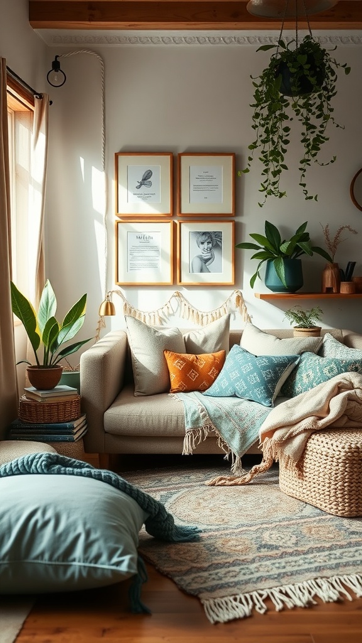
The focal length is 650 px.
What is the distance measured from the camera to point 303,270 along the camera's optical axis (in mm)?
4324

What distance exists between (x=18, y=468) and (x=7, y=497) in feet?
0.99

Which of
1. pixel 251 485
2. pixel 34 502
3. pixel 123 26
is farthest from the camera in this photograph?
pixel 123 26

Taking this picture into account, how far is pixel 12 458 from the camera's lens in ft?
8.73

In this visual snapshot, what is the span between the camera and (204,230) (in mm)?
4277

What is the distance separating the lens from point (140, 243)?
4281mm

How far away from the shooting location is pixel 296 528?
2582 millimetres

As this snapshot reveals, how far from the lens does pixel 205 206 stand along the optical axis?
4.25 m

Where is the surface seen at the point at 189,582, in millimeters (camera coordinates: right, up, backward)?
(28, -862, -2129)

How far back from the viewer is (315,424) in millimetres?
2803

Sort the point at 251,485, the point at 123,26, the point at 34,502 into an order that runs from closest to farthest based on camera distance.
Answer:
the point at 34,502
the point at 251,485
the point at 123,26

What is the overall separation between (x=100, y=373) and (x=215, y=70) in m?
2.22

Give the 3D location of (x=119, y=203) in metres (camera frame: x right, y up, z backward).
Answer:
(-0.41, 0.78, -4.26)

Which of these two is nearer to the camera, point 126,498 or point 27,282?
point 126,498

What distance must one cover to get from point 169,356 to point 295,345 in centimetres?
72

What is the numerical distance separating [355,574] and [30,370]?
6.02ft

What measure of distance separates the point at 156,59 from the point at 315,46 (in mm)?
1403

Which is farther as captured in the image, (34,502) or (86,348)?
(86,348)

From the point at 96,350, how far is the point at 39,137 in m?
1.48

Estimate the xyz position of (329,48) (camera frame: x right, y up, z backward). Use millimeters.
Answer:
(962, 1776, -4195)

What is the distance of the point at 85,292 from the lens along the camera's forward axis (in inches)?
171

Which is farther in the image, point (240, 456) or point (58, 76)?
point (58, 76)

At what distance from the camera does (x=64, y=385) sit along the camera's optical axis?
11.7 ft
